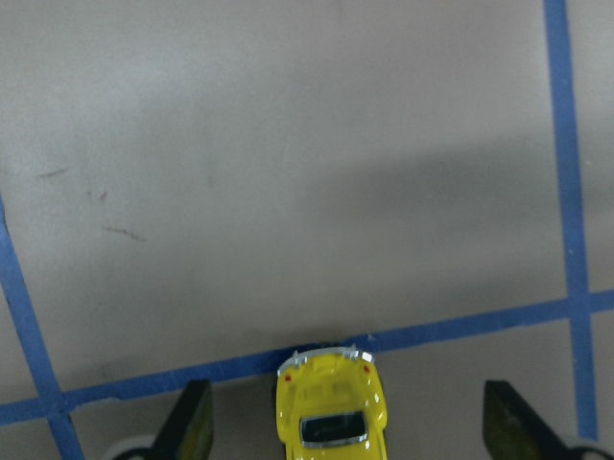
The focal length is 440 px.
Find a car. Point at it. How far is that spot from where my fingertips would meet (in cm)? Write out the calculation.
Where the fingertips would meet: pixel (344, 391), depth ≈ 16.0 cm
Car: pixel (331, 412), depth ≈ 17.2 cm
Ahead = object depth - fingertip depth = 17.2 - 16.0 = 1.2 cm
Right of the fingertips ≈ -0.4 cm
Down from the fingertips ≈ 1.3 cm
Distance = √(ahead² + right² + down²) = √(1.2² + (-0.4)² + 1.3²) = 1.8 cm
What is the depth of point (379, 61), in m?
0.182
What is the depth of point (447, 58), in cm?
18.2
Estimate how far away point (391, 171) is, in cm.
18.9
